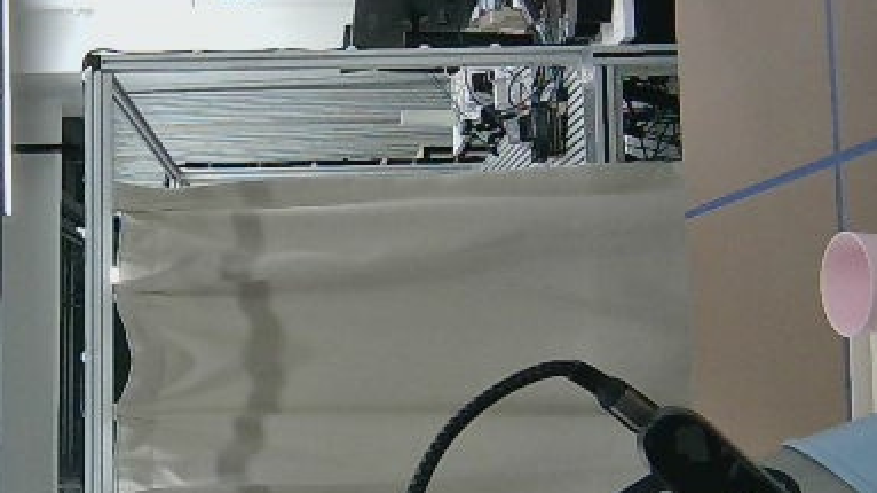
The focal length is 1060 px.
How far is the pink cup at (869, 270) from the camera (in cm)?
73.3
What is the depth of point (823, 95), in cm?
97.7
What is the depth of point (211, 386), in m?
1.958
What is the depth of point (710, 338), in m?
1.264
